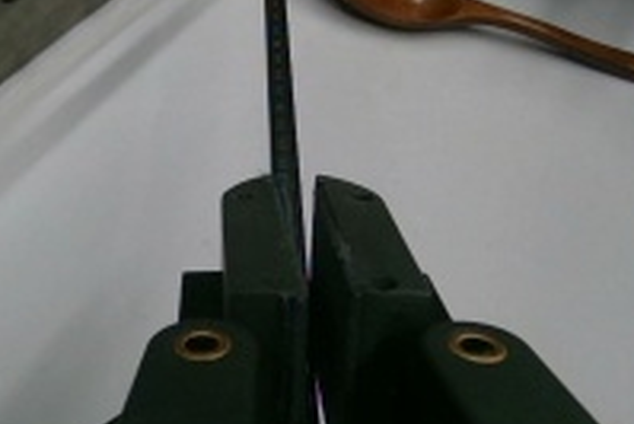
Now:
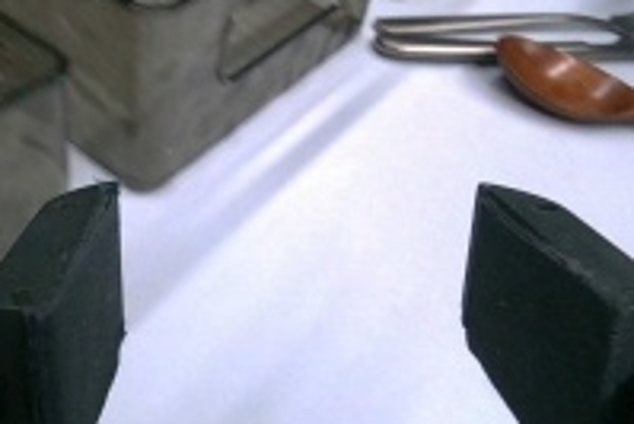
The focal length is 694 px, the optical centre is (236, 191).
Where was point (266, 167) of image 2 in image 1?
[66, 99]
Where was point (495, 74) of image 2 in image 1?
out of view
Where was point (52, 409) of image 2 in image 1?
on the gripper
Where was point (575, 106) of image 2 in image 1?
[398, 13]
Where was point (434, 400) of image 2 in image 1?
hidden
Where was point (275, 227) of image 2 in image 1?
[75, 164]
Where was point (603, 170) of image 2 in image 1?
[430, 77]
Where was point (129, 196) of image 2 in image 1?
out of view
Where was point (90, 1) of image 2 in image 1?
out of view
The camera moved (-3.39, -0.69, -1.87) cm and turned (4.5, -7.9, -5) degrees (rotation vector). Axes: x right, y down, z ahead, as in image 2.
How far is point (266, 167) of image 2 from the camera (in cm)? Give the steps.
In image 1: (66, 99)
Lens distortion: small
With the camera's turn undone = (66, 99) rotated by (-4.5, 7.9, 5) degrees = (172, 146)
Disparity in x = 172 - 266 = -94 px
Pixels from centre = 172 - 236 = -64 px
Depth = (focal length * move right - pixels from centre * move ahead) / disparity = (694 * (-3.39) - (-64) * (-1.87)) / (-94) = (-2352.66 - 119.68) / (-94) = -2472.34 / (-94) = 26.3 cm
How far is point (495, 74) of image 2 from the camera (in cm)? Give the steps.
In image 1: out of view, so can't triangulate
Depth ≈ 32.0 cm
